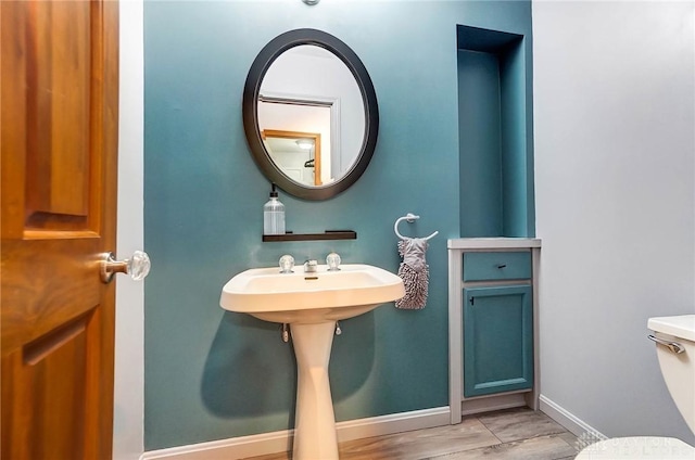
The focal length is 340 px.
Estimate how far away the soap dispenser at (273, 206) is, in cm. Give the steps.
Opposite edges: (274, 184), (273, 235)
True size: about 22.5 cm
Size in the image = sqrt((274 - 273)^2 + (235 - 184)^2) = 51 px
Depth = focal length * true size / size in the image = 340 * 22.5 / 51 = 150.0 cm
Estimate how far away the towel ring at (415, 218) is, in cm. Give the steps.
Opposite edges: (393, 229), (438, 230)
True size: about 21.9 cm
Size in the image = sqrt((438 - 393)^2 + (230 - 229)^2) = 45 px
Depth = focal length * true size / size in the image = 340 * 21.9 / 45 = 165.5 cm
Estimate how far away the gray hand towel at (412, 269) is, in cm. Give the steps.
Opposite edges: (414, 238), (411, 309)
True size: about 33.6 cm
Size in the image = sqrt((414 - 411)^2 + (309 - 238)^2) = 71 px
Depth = focal length * true size / size in the image = 340 * 33.6 / 71 = 160.9 cm
